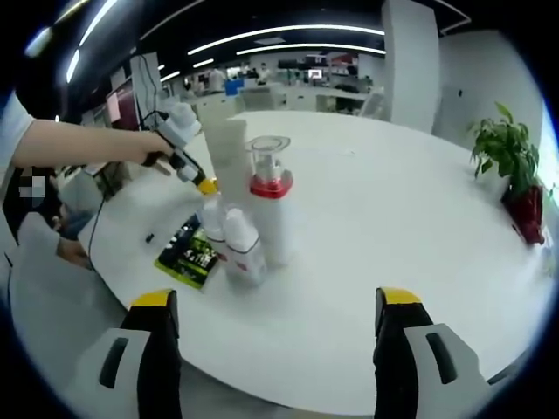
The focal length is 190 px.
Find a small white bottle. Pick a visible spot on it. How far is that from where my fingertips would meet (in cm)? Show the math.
Where the fingertips would meet: pixel (292, 285), depth ≈ 12.8 cm
Small white bottle: pixel (247, 270), depth ≈ 19.5 cm
Ahead = object depth − fingertip depth = 19.5 − 12.8 = 6.7 cm
Right of the fingertips ≈ -4.3 cm
Down from the fingertips ≈ 1.1 cm
Total distance = √(ahead² + right² + down²) = √(6.7² + (-4.3)² + 1.1²) = 8.0 cm
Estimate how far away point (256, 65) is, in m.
3.698
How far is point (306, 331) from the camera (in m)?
0.179
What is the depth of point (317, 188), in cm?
38.2
